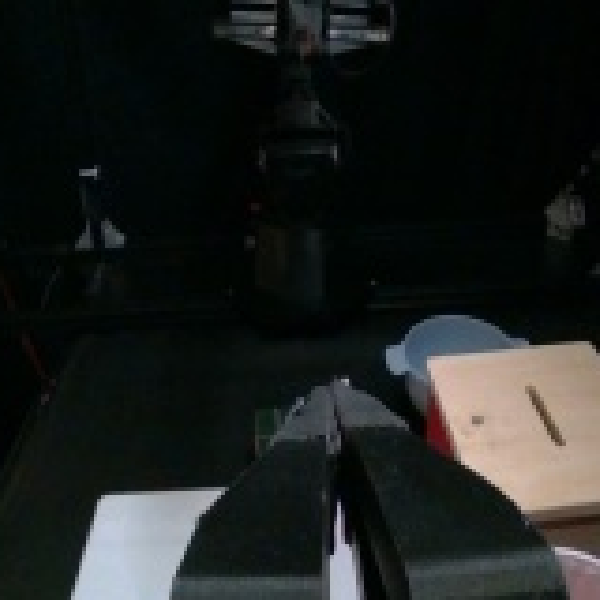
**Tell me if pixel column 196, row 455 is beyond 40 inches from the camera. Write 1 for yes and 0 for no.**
0

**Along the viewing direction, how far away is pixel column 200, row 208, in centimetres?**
approx. 96.7 centimetres

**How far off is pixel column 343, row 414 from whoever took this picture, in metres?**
approx. 0.121 metres

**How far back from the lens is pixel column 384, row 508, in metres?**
approx. 0.089 metres

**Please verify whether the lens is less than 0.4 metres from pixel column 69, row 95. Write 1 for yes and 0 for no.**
0

